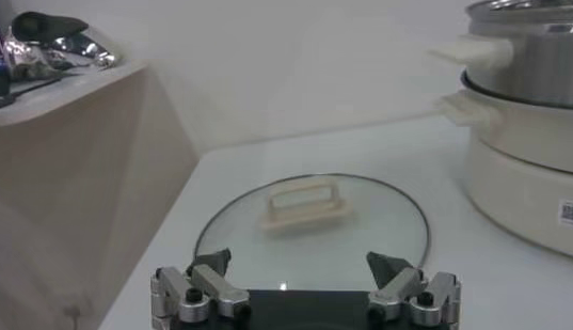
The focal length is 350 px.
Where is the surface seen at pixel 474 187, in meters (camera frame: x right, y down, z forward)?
(0.220, 0.026, 0.408)

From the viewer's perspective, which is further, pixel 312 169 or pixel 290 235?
pixel 312 169

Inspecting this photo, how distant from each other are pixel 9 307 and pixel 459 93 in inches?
47.54

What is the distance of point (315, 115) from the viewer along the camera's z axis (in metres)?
0.720

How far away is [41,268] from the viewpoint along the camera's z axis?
0.895 metres

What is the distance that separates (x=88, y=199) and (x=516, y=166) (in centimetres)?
83.5

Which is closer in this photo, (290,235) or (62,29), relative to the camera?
(290,235)

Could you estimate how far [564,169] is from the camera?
0.956ft

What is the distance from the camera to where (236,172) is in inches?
24.49

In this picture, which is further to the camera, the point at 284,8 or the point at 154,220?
the point at 154,220

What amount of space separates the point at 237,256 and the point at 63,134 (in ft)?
1.830

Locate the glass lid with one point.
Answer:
(314, 233)

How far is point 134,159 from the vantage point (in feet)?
2.517

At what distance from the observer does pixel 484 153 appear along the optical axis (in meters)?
0.370

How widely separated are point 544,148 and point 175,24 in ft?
1.987

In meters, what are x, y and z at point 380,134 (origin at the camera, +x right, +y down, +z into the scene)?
(0.178, -0.058, 0.667)

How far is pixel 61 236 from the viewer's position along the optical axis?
2.798 feet

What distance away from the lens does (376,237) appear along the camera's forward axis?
1.324ft
